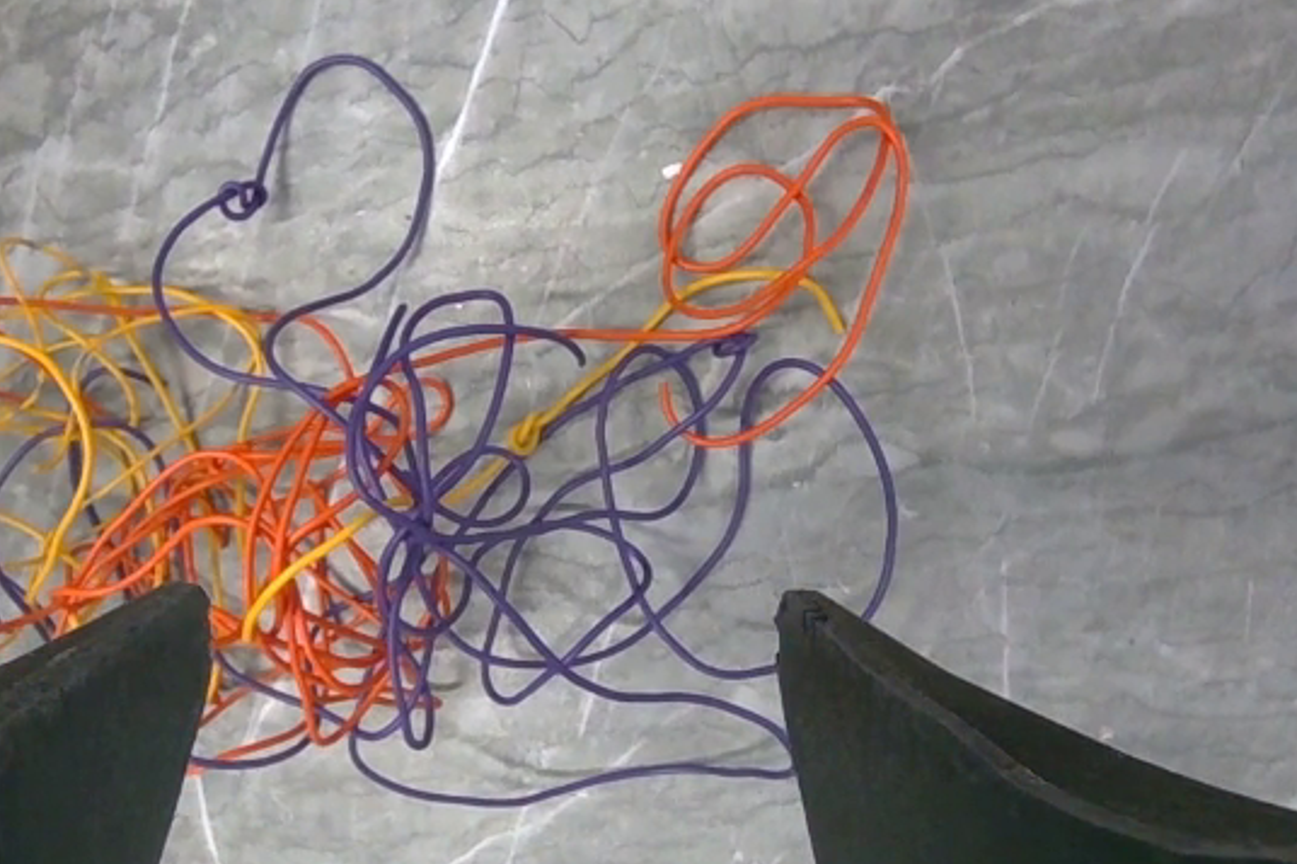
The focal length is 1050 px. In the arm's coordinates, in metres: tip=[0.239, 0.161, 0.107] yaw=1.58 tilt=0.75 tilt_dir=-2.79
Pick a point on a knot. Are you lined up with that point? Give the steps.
Knot: pixel (240, 199)
Where the gripper would land, going straight down: (613, 499)
Error right in the image ≈ -0.093 m
Error up in the image ≈ 0.066 m
Image right, in the arm's axes = (cos(yaw), sin(yaw)) = (cos(1.58), sin(1.58)) = (-0.009, 1.000)
Image up, in the arm's axes = (-sin(yaw), cos(yaw)) = (-1.000, -0.009)
Move = error right × image right + error up × image up = -0.093 × (-0.009, 1.000) + 0.066 × (-1.000, -0.009) = (-0.065, -0.094) m
Target = tip + move = (0.239, 0.161) + (-0.065, -0.094) = (0.174, 0.067) m
Distance to move = √((-0.065)² + (-0.094)²) = 0.114 m
Lined up (within 0.02 m)? 0.114 ≥ 0.02, so no
